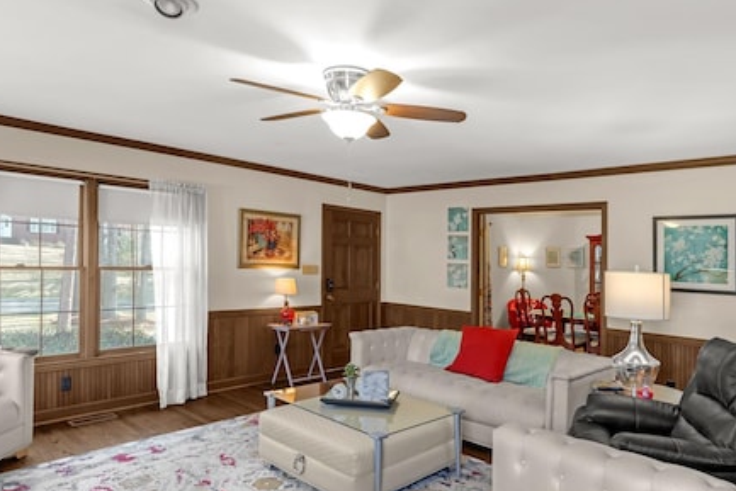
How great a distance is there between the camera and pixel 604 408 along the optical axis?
115 inches

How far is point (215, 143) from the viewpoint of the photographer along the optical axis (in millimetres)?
4792

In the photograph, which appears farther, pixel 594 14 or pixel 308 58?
pixel 308 58

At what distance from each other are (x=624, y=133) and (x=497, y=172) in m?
1.91

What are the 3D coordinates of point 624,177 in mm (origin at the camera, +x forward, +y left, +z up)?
(4916, -2585, 680)

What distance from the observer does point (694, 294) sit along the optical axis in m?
4.44

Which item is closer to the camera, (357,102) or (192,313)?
(357,102)

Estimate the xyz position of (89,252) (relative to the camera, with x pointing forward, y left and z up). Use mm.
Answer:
(4714, 2433, -68)

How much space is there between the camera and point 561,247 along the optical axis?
870 centimetres

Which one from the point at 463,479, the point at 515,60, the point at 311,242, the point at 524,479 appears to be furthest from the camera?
the point at 311,242

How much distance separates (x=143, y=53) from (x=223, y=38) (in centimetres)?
53

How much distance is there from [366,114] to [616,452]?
1.96 meters

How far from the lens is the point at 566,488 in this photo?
1809 millimetres

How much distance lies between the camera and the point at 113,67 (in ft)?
9.61

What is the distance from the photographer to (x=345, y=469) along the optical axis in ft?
9.26

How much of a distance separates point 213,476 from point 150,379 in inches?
77.5

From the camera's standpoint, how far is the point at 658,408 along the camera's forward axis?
288 cm

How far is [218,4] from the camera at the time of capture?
7.02 feet

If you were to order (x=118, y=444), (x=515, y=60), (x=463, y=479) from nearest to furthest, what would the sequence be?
(x=515, y=60), (x=463, y=479), (x=118, y=444)

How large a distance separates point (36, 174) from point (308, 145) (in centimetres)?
221

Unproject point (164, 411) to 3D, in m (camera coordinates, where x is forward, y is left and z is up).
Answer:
(4.80, 1.85, -1.53)

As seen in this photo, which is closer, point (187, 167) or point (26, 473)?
point (26, 473)

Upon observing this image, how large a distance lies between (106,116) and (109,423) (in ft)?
8.26
